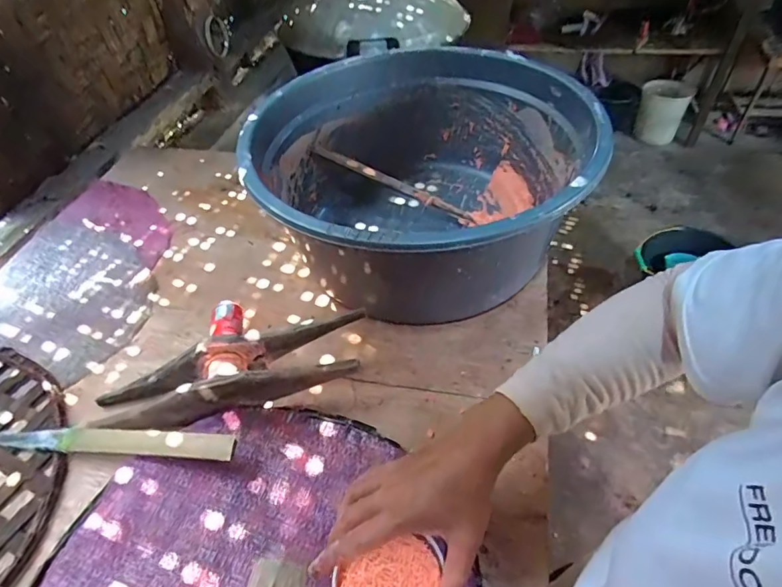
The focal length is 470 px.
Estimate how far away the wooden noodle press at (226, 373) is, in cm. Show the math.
Endpoints: (98, 397), (359, 318)
True span ≈ 29.1 cm
Apparent span = √((359 − 98)² + (397 − 318)²) = 273 px
Distance from the camera = focal length × true span / apparent span = 470 × 29.1 / 273 = 50.1 cm
